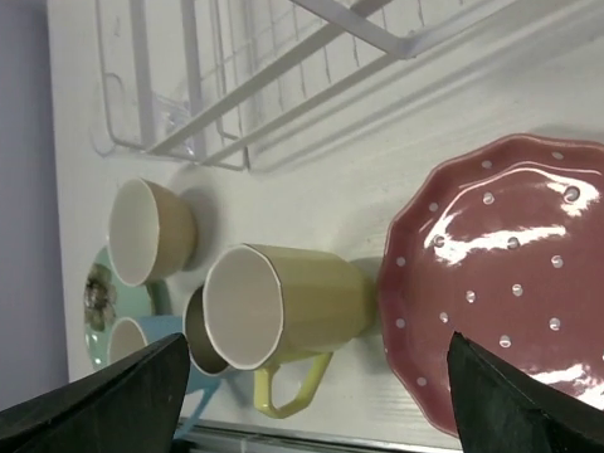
The light-blue mug won't move. To reach it, does the pink plate located at (534, 247) go up or down in the image?
[A] up
[B] down
=> B
The light-blue mug is the target. Which way does the pink plate located at (534, 247) have to move in the image to reach it, right or left?
[A] right
[B] left
=> B
To be at the pink plate located at (534, 247), must the light-blue mug go farther from the camera or closer to it?
[A] closer
[B] farther
=> A
